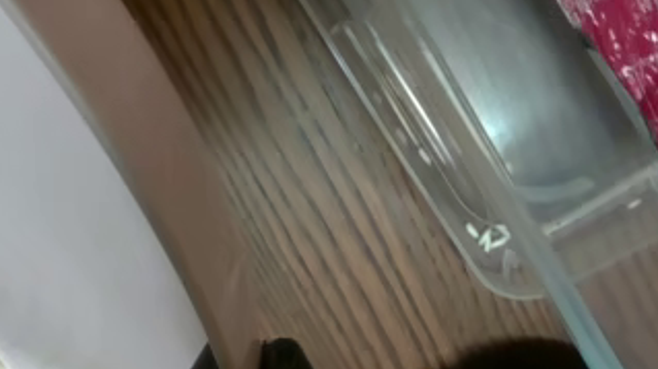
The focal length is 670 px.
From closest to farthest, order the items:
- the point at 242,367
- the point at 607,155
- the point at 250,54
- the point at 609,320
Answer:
the point at 242,367 < the point at 250,54 < the point at 607,155 < the point at 609,320

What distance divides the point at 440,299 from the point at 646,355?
86 mm

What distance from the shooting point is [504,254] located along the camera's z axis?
24.7cm

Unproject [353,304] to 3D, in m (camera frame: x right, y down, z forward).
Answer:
(0.008, 0.042, 0.245)

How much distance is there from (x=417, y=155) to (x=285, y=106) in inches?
1.87

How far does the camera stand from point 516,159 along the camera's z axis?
235 mm

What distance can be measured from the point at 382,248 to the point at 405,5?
3.30 inches

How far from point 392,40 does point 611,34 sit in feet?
0.204

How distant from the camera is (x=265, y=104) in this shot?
0.216 m

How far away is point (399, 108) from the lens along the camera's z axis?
8.75 inches

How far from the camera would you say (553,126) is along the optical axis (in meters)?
0.233

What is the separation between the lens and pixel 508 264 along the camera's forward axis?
9.79 inches

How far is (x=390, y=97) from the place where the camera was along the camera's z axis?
221 mm

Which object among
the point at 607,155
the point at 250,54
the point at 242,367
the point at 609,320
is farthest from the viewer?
the point at 609,320

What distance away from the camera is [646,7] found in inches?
7.56

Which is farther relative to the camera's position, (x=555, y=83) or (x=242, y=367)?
(x=555, y=83)

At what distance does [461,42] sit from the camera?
8.58 inches

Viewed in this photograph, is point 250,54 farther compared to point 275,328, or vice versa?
point 275,328

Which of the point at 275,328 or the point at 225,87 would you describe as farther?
the point at 275,328

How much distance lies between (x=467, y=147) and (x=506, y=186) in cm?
2.0

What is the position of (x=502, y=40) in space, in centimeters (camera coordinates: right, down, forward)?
(5.5, -4.7, 22.0)

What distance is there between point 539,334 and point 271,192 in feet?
0.380

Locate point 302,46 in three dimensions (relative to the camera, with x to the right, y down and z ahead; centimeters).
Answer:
(-0.9, -4.4, 21.2)
